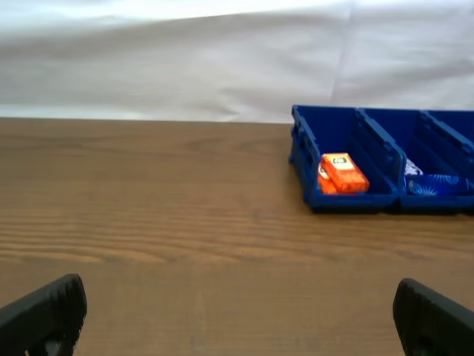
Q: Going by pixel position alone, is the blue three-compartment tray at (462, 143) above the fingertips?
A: yes
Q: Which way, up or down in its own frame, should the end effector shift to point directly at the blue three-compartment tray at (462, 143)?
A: down
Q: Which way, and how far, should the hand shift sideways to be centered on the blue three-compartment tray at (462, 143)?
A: 0.26 meters right
